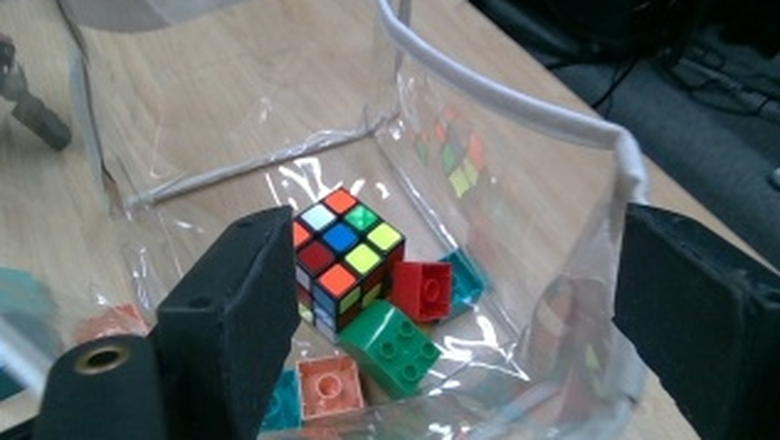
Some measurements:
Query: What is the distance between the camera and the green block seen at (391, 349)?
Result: The camera is 282 millimeters from the green block seen at (391, 349).
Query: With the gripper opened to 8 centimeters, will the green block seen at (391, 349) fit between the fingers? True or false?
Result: true
